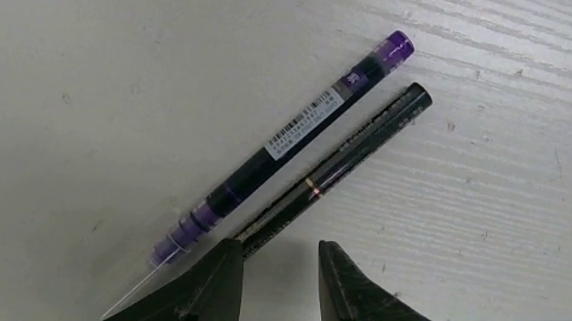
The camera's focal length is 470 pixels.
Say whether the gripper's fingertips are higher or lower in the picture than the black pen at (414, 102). lower
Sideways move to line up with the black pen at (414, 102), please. right 4.5 cm
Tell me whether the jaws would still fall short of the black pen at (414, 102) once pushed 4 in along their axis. no
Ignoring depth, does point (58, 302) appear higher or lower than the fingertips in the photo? lower
